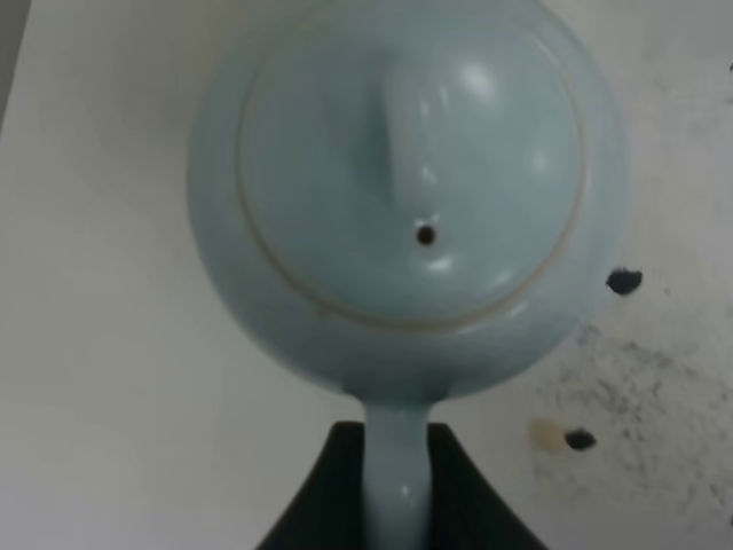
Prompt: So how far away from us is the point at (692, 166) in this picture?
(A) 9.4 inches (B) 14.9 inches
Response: A

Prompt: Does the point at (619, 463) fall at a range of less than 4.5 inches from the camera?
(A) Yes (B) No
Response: B

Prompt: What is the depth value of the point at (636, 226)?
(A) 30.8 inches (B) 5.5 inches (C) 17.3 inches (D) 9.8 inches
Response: D

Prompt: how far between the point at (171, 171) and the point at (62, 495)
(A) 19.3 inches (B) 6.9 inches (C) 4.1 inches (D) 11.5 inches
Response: B

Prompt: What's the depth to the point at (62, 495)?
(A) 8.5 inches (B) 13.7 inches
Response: B

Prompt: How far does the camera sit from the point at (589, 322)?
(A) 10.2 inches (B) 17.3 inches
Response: A

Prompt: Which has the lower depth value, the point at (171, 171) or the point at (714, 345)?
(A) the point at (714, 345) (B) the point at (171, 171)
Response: A

